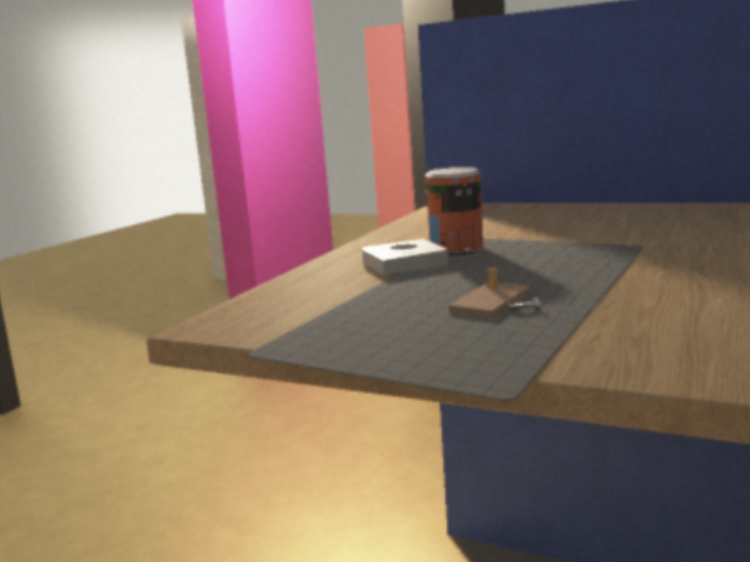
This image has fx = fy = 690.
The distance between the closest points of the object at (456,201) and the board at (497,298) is 16 cm.
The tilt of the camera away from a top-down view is 75°.
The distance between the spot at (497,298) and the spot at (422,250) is 20 cm.
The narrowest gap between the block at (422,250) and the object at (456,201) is 1 cm.
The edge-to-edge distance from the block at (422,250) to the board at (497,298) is 12 cm.
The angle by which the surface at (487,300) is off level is 1°.
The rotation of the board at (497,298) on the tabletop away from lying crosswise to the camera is 55°.
